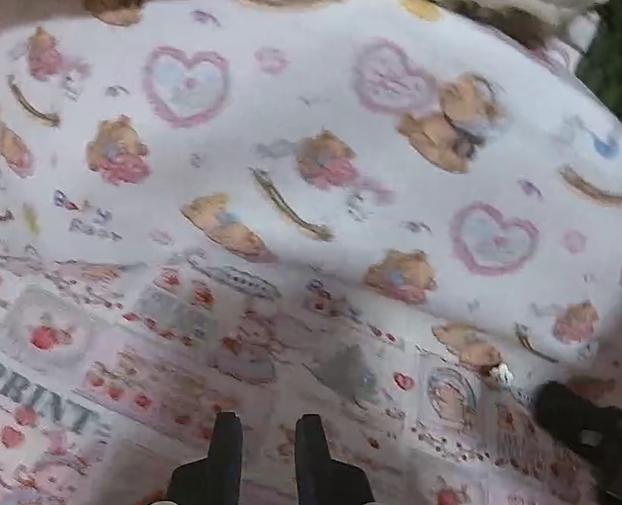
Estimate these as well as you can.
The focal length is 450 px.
Query: Estimate how far from the lens pixel [168, 467] is. (in cm) Format: JSON
Result: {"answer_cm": 13}
Query: Distance between pixel [471, 75] and pixel [540, 62] please
(in cm) Format: JSON
Result: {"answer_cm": 3}
Query: Between pixel [540, 62] and pixel [225, 440], which is nearer the lens? Format: JSON
Result: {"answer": "pixel [225, 440]"}
Query: Does pixel [503, 358] appear closer to the camera than pixel [471, 75] in this picture? Format: JSON
Result: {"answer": false}
Query: So how far away from us is pixel [455, 259] in this picture in cm? Format: JSON
Result: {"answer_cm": 18}
